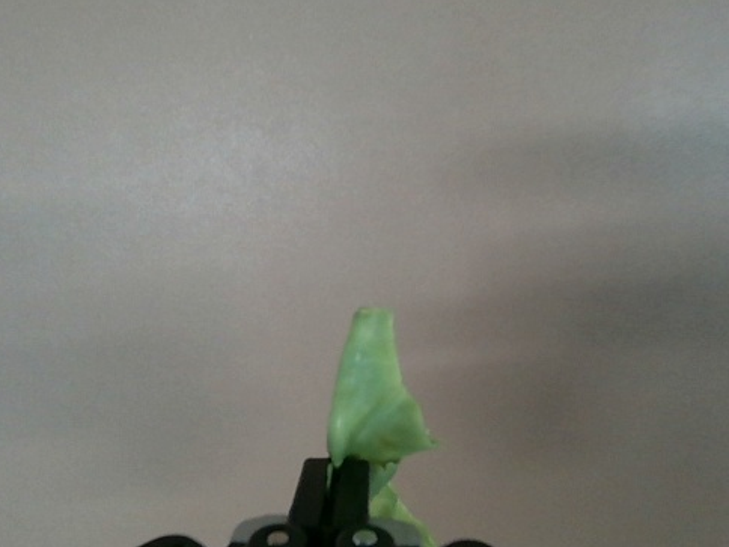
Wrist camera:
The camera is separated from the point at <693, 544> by 363 millimeters.
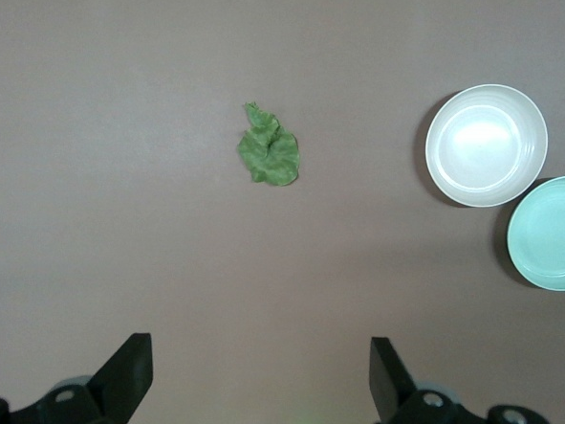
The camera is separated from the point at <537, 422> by 94 millimeters.
